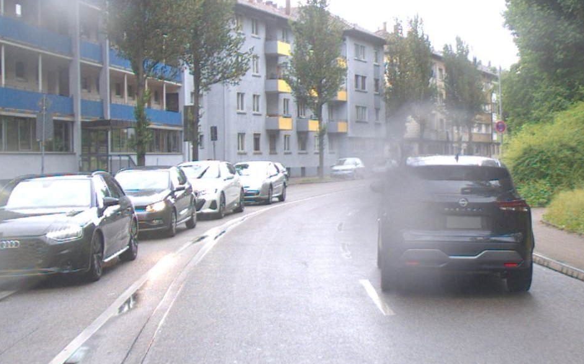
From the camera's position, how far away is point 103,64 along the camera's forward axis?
166 ft

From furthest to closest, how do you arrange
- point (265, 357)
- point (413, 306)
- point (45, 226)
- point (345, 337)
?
point (45, 226) > point (413, 306) > point (345, 337) > point (265, 357)

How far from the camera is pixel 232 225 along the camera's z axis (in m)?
24.3

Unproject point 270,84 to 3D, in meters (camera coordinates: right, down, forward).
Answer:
(-1.56, -6.93, 75.03)

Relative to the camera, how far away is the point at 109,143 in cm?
5077

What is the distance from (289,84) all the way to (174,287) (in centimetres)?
5762

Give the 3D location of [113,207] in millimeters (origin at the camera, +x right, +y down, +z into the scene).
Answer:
(-2498, 337, 14526)

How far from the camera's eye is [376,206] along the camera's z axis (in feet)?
35.8

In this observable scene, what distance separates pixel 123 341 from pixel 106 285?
4438mm

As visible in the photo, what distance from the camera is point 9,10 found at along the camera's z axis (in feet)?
143

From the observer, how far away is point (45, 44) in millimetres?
43945

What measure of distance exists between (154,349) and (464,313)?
3.46 m

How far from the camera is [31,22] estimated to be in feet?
150

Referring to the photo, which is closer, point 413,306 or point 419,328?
point 419,328

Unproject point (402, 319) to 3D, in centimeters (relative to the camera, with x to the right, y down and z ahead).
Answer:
(118, 140, 1067)

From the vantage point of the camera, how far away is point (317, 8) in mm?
69612

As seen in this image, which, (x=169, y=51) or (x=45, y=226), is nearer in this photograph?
(x=45, y=226)

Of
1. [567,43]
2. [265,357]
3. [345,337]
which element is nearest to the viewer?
[265,357]

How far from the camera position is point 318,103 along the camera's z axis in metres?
70.5

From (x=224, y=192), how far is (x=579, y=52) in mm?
20284

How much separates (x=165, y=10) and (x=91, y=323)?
31949mm

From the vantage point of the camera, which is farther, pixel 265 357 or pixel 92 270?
pixel 92 270

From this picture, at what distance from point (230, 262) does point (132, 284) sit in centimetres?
285
